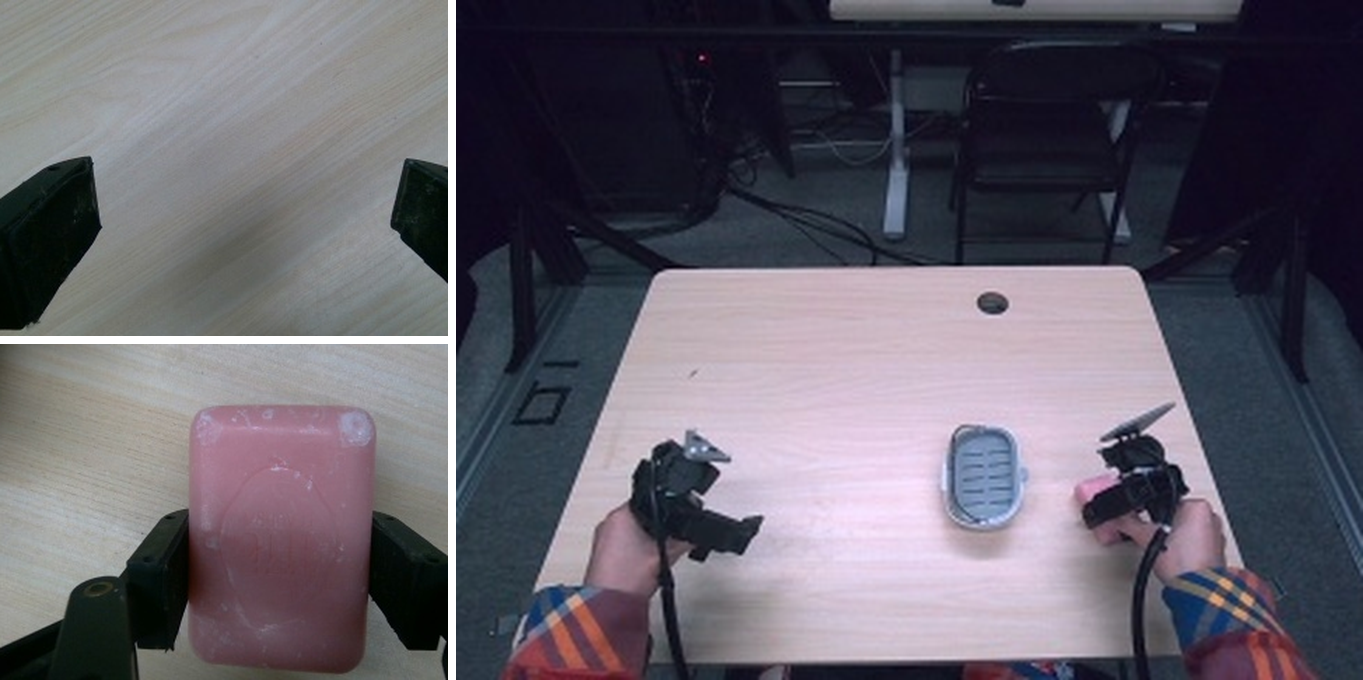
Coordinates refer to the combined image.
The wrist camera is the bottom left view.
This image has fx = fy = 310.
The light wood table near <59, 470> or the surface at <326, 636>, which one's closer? The surface at <326, 636>
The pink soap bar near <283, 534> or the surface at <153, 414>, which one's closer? The pink soap bar near <283, 534>
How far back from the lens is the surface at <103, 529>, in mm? 123mm
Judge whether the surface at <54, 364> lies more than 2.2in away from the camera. Yes
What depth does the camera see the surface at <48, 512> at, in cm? 12.6cm
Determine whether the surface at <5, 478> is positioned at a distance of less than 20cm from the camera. Yes
